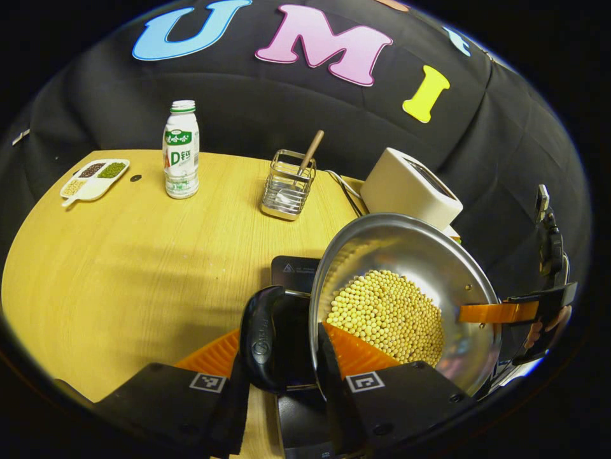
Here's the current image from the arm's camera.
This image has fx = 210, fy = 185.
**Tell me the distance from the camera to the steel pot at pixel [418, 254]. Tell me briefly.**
Its depth is about 9.7 in.

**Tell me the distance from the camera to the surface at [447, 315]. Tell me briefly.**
Its depth is about 8.8 in.

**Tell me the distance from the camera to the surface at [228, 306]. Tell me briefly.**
Its depth is about 8.8 in.

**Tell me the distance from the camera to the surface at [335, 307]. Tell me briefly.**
Its depth is about 7.6 in.

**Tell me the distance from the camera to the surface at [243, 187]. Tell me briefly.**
Its depth is about 16.2 in.

